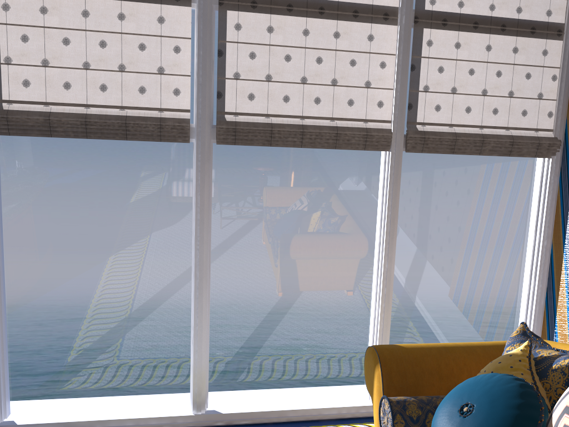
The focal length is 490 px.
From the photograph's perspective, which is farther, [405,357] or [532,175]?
[532,175]

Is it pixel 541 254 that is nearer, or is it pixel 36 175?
pixel 541 254

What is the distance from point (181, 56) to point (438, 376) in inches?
106

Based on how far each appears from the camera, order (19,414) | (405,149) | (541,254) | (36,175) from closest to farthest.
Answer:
(405,149), (541,254), (19,414), (36,175)

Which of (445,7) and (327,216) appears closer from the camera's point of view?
(445,7)

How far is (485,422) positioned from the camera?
1.73 meters

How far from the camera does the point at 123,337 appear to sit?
23475mm

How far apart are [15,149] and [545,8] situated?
23.9 m

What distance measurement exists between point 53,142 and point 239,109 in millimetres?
22714

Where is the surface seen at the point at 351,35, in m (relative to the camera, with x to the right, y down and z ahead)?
(0.42, -1.38, 3.72)

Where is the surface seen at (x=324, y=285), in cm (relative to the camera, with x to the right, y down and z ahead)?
(155, 355, 2620)

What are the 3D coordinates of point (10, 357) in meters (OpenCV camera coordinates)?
(-12.52, 6.08, 21.67)

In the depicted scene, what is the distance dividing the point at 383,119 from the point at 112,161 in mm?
22621

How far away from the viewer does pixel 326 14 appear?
3.66 meters

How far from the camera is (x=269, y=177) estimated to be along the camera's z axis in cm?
2642

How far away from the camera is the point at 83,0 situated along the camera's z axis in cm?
337

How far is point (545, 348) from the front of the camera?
2207 mm

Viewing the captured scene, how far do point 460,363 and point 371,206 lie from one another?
81.8 ft

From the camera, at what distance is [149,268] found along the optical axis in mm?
23851

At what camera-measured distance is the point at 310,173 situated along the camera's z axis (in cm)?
2689

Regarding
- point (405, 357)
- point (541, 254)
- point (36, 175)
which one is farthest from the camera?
point (36, 175)

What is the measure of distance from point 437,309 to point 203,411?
2465 centimetres

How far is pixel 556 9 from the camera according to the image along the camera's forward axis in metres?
3.98
